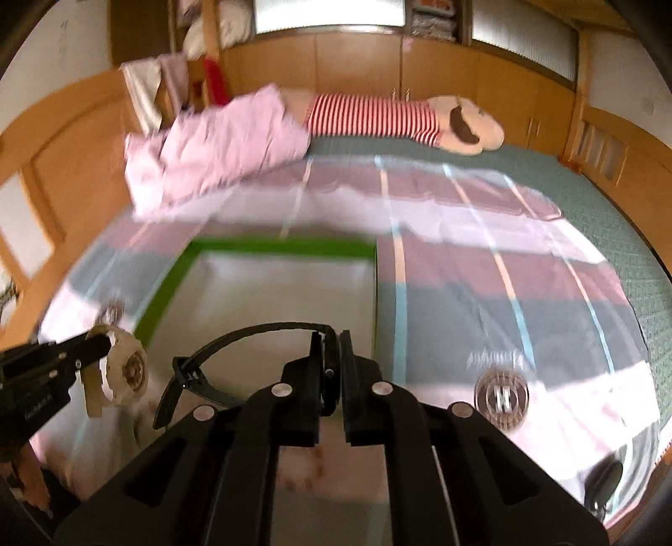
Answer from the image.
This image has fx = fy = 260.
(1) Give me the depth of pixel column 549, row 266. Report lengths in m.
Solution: Pixel column 549, row 266 sits about 0.373 metres away.
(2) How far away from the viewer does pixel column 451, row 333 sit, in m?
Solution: Close to 0.302 metres.
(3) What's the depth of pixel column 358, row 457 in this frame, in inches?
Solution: Pixel column 358, row 457 sits about 8.2 inches away.
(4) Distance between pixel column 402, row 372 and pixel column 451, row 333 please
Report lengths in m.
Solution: ~0.087 metres
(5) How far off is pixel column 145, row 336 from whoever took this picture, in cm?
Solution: 25.5 centimetres, roughly.
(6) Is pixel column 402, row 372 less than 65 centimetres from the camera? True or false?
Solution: true
